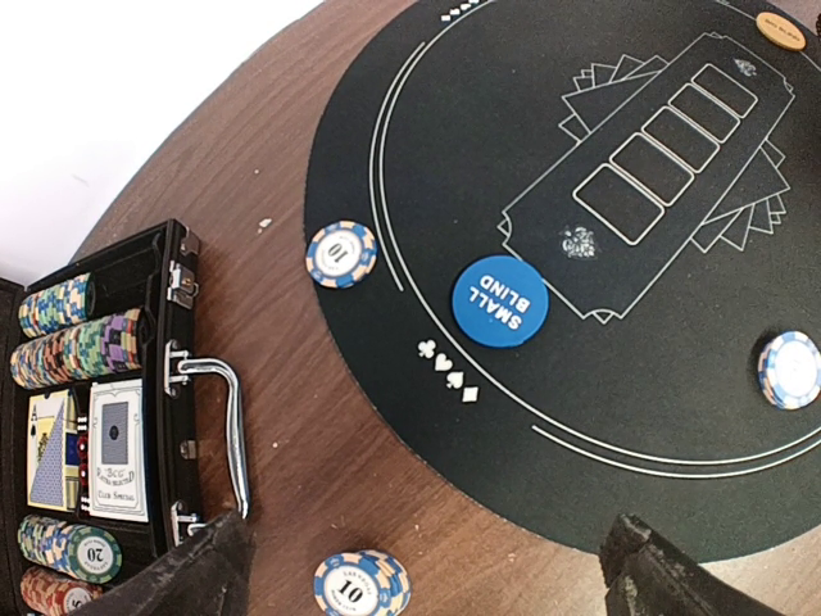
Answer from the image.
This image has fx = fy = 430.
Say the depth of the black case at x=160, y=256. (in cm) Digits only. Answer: 24.1
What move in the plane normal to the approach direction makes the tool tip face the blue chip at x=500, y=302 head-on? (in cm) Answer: right by 3.7, up by 0.6
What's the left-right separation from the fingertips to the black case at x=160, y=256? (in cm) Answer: left by 17.0
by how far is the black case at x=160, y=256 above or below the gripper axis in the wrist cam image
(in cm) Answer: up by 2.5
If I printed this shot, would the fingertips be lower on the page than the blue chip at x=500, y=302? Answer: yes
